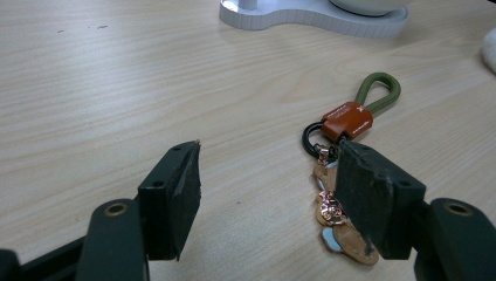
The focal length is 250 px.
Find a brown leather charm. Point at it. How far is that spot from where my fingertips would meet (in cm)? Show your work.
Where the fingertips would meet: pixel (269, 157), depth ≈ 11.4 cm
Brown leather charm: pixel (349, 120), depth ≈ 16.7 cm
Forward = object depth - fingertip depth = 16.7 - 11.4 = 5.3 cm
Right of the fingertips ≈ 5.7 cm
Down from the fingertips ≈ -2.1 cm
Distance = √(forward² + right² + down²) = √(5.3² + 5.7² + (-2.1)²) = 8.1 cm
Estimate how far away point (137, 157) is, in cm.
14.3
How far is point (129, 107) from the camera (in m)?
0.167
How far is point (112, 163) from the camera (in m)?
0.138
